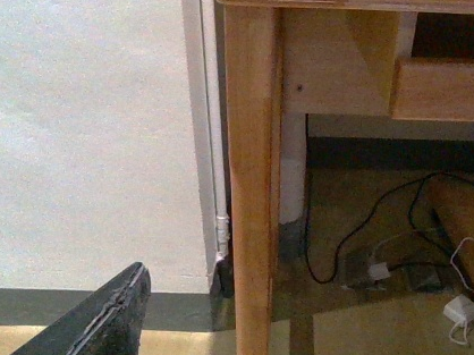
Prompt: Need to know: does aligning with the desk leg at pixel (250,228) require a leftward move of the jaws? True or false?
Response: True

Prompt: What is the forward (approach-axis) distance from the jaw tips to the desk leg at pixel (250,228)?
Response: Approx. 295 millimetres

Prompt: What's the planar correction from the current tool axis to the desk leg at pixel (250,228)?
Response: 47 millimetres to the left, 193 millimetres down

